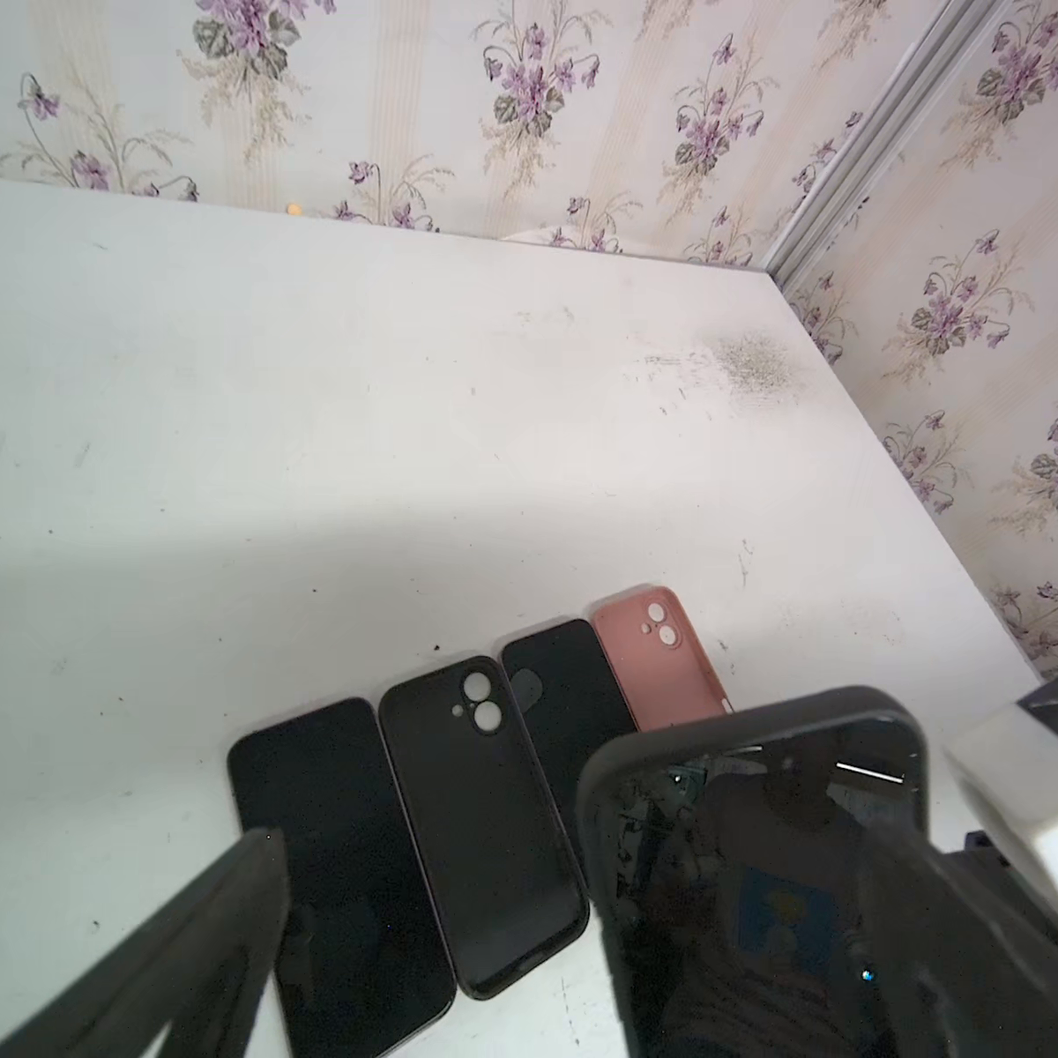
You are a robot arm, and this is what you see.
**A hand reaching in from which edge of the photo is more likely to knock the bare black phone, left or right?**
Left.

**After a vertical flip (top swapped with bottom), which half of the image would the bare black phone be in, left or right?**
Left.

